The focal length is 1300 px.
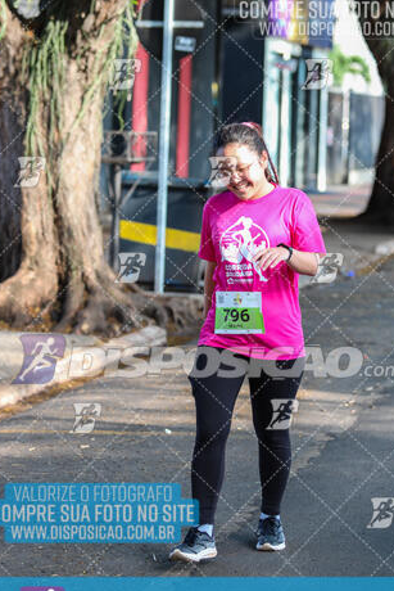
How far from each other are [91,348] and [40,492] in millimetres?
4089

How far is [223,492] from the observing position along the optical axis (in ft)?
21.5

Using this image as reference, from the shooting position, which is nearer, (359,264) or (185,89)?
(359,264)

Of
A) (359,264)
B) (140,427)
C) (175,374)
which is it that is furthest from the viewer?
(359,264)

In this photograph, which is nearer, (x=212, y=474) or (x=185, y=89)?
(x=212, y=474)

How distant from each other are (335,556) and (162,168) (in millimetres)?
8138

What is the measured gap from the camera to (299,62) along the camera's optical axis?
33508mm

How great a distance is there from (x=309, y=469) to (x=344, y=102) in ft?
112

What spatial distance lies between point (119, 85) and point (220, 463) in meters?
7.24

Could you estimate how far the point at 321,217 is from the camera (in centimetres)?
2485

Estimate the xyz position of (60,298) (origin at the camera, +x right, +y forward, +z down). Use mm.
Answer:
(-1221, 11653, 29)

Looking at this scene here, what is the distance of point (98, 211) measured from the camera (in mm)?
12091

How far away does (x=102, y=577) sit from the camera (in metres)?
5.27

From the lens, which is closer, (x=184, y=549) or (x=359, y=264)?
(x=184, y=549)

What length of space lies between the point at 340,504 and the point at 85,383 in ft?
12.3

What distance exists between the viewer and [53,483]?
670 centimetres

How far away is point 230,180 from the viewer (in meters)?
5.32

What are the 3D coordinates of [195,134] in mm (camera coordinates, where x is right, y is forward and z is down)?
(-25, 25291, -3145)

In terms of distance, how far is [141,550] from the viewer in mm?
5656

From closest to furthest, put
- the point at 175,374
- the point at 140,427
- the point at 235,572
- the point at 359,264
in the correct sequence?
1. the point at 235,572
2. the point at 140,427
3. the point at 175,374
4. the point at 359,264

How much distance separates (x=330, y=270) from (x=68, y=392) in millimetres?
7188

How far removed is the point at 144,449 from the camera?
750 cm

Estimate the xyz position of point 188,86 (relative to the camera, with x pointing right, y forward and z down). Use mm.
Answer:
(-177, 25494, -4105)
